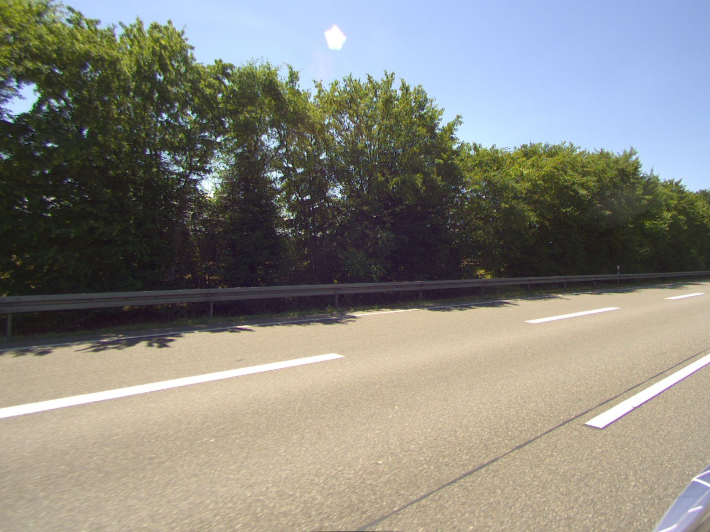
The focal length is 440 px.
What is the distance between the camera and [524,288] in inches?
852

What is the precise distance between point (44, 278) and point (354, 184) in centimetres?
1135

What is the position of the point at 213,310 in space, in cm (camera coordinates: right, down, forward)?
(-415, 125, 1292)

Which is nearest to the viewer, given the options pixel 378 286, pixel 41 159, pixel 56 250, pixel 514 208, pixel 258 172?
pixel 41 159

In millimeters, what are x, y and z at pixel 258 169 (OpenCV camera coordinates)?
(-2906, -2785, 13183)

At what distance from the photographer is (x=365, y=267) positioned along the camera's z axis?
1591 centimetres

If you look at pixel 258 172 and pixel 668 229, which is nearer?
pixel 258 172

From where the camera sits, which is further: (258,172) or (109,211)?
(258,172)

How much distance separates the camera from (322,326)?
9.78 meters

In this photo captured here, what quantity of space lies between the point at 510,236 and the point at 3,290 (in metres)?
19.6

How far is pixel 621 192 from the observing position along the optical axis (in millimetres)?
29428

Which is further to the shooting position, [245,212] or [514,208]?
[514,208]

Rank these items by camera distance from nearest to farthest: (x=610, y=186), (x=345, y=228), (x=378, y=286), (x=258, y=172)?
(x=258, y=172) < (x=378, y=286) < (x=345, y=228) < (x=610, y=186)

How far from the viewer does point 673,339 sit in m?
8.41

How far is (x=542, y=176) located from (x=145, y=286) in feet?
66.7

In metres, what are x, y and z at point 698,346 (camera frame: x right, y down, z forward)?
(5.97, 1.36, 7.70)

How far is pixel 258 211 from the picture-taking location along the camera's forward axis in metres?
13.7

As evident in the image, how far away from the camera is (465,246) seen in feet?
65.5

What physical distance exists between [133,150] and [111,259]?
2713 mm

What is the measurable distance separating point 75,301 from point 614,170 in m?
31.0

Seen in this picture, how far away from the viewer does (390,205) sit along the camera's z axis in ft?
65.2

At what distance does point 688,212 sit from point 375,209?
39062mm

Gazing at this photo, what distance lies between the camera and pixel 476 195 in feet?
75.6
